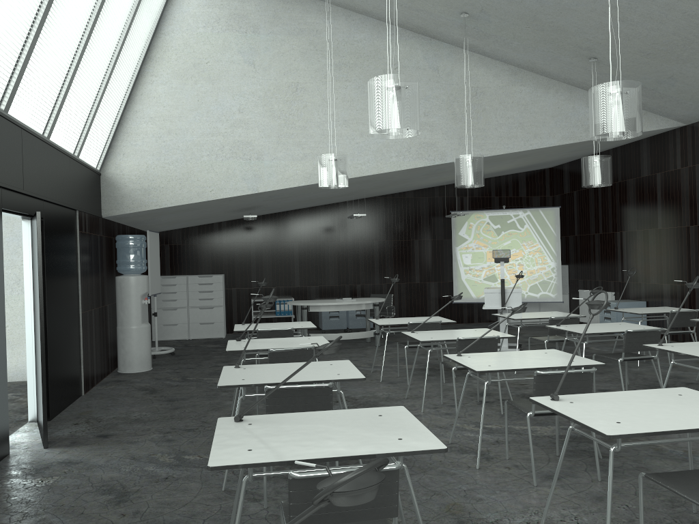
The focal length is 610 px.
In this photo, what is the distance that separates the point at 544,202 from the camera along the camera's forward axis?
12.9 meters

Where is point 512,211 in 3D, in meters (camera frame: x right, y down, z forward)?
(3.10, -0.97, 11.53)

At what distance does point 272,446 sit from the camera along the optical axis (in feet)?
7.88

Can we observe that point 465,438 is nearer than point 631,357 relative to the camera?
Yes

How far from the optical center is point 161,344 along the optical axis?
10499 mm

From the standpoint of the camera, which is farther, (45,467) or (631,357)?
(631,357)

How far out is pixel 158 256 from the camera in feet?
30.8

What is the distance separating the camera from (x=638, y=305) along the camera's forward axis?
9885mm

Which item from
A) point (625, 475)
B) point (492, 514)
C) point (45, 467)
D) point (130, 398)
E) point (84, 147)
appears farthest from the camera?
point (84, 147)

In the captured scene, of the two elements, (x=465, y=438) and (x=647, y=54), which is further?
(x=647, y=54)

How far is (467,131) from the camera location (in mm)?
8365

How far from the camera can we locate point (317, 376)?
12.5 feet

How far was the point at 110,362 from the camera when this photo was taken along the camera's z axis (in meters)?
7.79

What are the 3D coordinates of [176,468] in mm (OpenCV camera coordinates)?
(-1178, 1406, 4122)

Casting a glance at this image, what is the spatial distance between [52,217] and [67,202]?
1.45ft

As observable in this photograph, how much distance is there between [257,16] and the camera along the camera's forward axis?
797 centimetres

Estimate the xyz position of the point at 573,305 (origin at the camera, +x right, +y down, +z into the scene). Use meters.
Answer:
(4.50, 0.87, 12.15)

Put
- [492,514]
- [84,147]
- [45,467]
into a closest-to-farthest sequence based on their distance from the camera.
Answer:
1. [492,514]
2. [45,467]
3. [84,147]

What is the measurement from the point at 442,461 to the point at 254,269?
817 cm

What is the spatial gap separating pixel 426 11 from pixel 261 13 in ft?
7.10

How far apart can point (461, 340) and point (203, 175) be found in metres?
4.13

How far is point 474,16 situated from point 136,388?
5.98 metres

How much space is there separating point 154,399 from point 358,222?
22.0 ft
